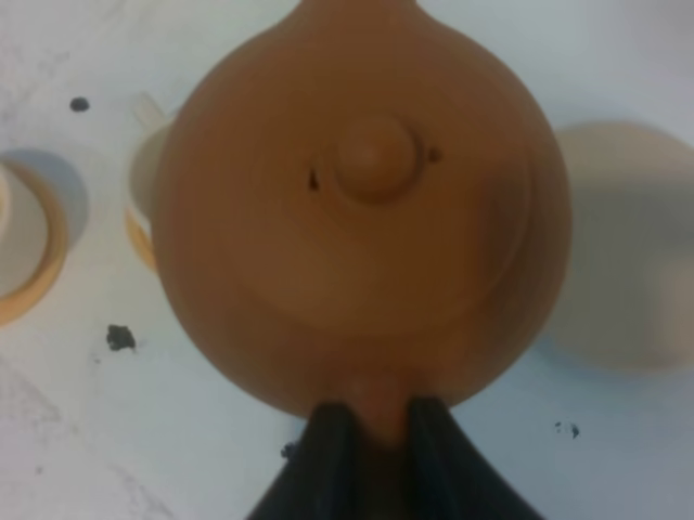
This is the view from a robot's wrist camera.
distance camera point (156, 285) 24.8 cm
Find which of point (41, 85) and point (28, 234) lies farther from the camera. point (41, 85)
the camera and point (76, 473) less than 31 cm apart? yes
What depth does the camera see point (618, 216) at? 25.3 cm
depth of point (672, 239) 25.1 cm
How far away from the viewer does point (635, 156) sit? 25.9 cm
